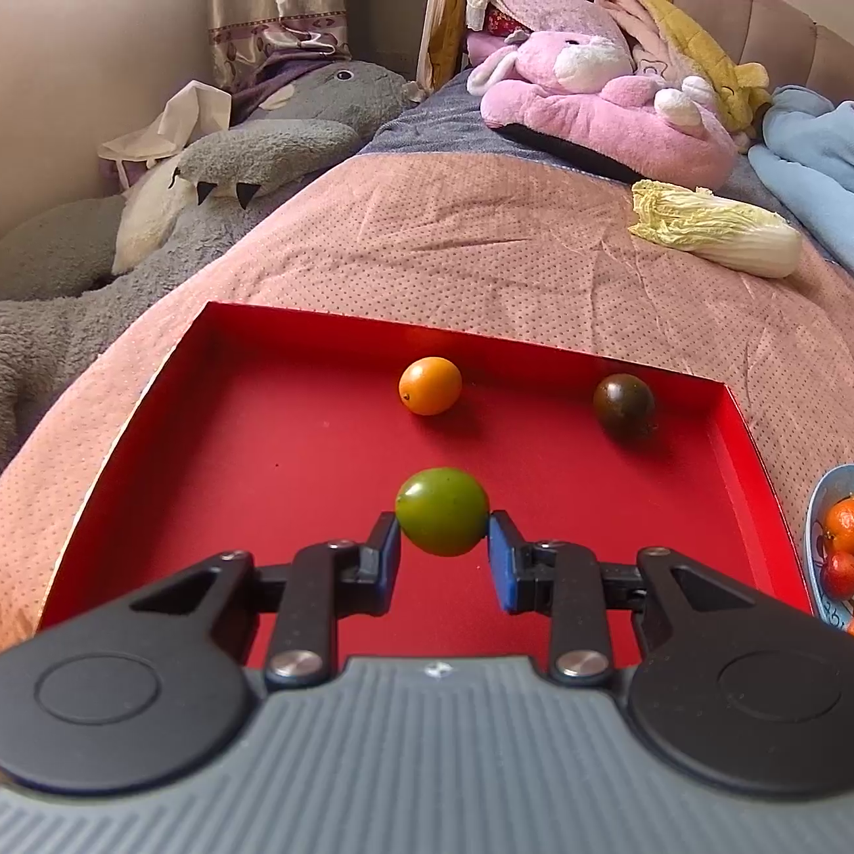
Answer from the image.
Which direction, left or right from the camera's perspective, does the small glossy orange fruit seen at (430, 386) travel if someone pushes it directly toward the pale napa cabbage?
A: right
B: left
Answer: A
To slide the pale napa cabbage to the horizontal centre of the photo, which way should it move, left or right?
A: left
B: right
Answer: A
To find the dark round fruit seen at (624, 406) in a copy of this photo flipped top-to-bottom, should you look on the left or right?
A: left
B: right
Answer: B
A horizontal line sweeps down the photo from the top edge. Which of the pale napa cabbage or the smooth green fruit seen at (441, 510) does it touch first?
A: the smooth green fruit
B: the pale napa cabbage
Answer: B
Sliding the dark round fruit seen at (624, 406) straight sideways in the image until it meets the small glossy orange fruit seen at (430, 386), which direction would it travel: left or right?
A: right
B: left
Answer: B
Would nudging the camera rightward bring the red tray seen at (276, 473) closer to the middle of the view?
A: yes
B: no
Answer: B
